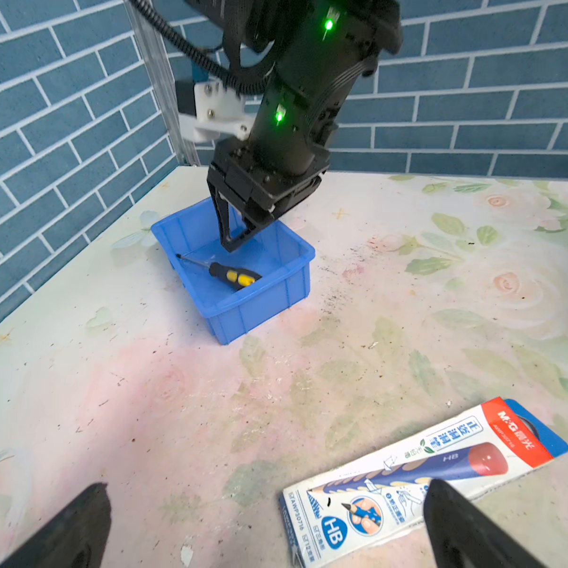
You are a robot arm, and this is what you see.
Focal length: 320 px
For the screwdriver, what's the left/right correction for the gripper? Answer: 4.7 cm to the left or so.
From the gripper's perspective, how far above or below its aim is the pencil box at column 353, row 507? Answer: 13.3 cm down.
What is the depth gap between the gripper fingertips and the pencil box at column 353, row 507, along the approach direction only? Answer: 7.3 cm more.
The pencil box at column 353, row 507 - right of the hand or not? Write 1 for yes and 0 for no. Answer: 1
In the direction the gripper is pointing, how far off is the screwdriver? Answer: 29.6 cm ahead.
